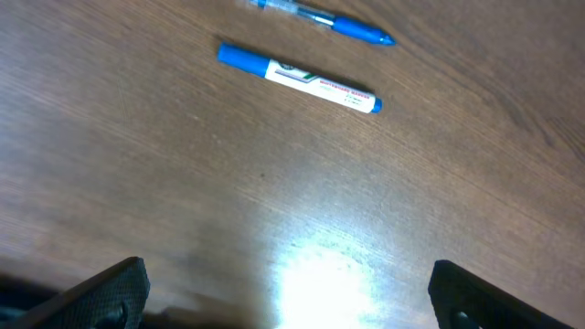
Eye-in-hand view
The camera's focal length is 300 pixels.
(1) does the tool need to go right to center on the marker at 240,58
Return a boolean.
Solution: false
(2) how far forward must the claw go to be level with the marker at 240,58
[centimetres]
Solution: Roughly 16.4 cm ahead of the tips.
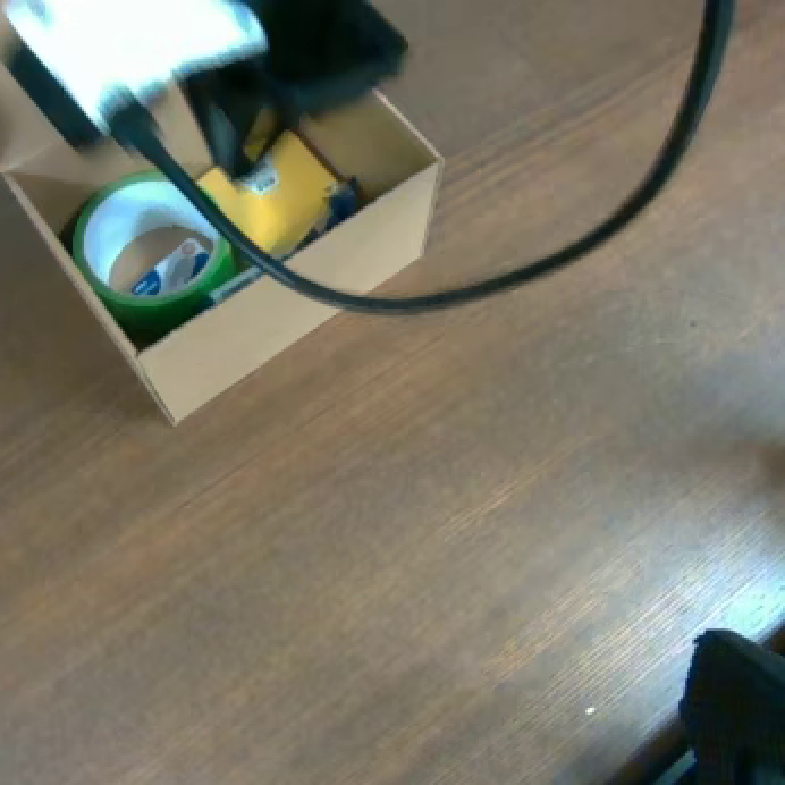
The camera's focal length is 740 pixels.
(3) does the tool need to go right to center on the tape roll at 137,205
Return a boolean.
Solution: false
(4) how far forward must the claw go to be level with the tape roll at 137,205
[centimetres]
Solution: Roughly 39.1 cm ahead of the tips.
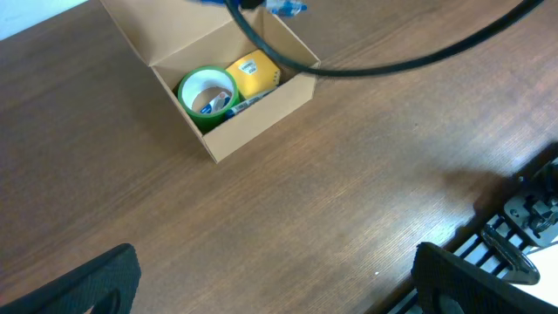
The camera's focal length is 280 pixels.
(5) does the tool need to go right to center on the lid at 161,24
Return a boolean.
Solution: false
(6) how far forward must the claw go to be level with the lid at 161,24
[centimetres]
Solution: Roughly 35.9 cm ahead of the tips.
